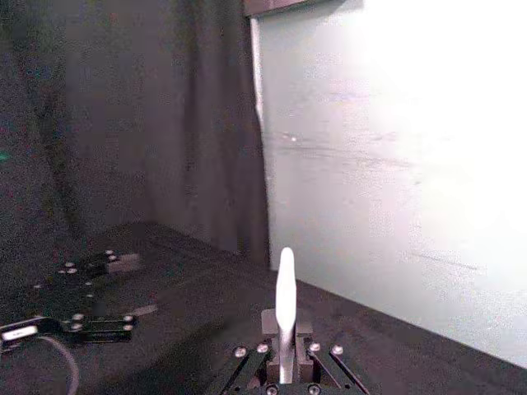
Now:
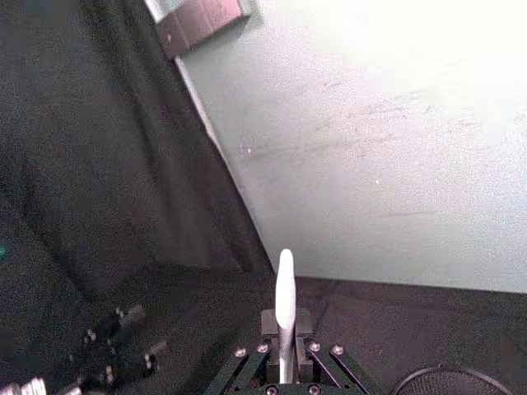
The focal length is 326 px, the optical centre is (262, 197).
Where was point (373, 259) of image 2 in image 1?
[382, 296]
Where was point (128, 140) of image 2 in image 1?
[174, 84]
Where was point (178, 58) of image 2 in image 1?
[255, 19]
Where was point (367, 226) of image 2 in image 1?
[389, 259]
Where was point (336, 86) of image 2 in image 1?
[415, 100]
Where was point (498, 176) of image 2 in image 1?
out of view
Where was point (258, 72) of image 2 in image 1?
[335, 59]
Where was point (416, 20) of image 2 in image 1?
out of view
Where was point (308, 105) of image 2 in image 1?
[375, 111]
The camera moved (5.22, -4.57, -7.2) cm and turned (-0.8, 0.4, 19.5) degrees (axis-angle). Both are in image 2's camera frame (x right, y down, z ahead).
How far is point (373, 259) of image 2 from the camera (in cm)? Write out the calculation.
In image 1: (382, 296)
Lens distortion: small
With the camera's turn undone = (382, 296) rotated by (0.8, -0.4, -19.5) degrees = (404, 246)
Shift in x = 404 - 373 = 31 px
Pixels from centre = 404 - 262 = 142 px
Depth = (focal length × move right - pixels from centre × move ahead) / shift = (326 × 5.22 - 142 × (-7.2)) / 31 = (1701.72 - (-1022.4)) / 31 = 2724.12 / 31 = 87.9 cm
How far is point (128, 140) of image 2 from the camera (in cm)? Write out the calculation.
In image 1: (174, 84)
Lens distortion: small
With the camera's turn undone = (174, 84) rotated by (0.8, -0.4, -19.5) degrees = (138, 115)
Shift in y = 115 - 140 = -25 px
Pixels from centre = 115 - 197 = -82 px
Depth = (focal length × move down - pixels from centre × move ahead) / shift = (326 × (-4.57) - (-82) × (-7.2)) / (-25) = (-1489.82 - 590.4) / (-25) = -2080.22 / (-25) = 83.2 cm
